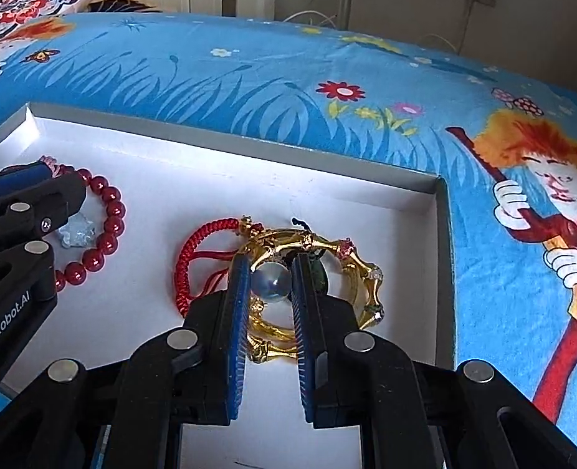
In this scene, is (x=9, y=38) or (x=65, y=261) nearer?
(x=65, y=261)

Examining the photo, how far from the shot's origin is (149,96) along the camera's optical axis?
11.40 inches

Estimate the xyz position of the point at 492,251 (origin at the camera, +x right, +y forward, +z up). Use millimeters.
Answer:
(123, 210, -14)

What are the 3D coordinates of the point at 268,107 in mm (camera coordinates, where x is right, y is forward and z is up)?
(-15, 287, 98)

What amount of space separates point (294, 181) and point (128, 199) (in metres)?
0.098

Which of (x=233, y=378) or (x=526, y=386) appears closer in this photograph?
(x=233, y=378)

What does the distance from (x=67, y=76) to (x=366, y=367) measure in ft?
1.227

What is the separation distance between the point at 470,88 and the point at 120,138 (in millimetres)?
325

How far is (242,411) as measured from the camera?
0.149 meters

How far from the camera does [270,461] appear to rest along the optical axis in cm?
13.7

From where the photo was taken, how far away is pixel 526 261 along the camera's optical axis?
206 millimetres

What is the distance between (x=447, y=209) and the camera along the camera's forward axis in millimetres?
184

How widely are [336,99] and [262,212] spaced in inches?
5.70

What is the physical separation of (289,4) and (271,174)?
0.649 metres

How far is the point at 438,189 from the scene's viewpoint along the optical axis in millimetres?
199

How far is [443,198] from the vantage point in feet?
0.630

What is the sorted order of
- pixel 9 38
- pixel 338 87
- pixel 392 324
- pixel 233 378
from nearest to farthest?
pixel 233 378
pixel 392 324
pixel 338 87
pixel 9 38

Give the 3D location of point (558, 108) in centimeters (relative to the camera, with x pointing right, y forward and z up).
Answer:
(30.9, 33.9, 12.7)

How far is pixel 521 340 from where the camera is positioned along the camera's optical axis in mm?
174

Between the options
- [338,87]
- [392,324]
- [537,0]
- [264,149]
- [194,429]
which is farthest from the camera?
[537,0]

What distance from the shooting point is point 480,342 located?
0.572ft

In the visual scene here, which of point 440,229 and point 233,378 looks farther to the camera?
point 440,229

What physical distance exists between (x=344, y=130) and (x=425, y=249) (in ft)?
0.389
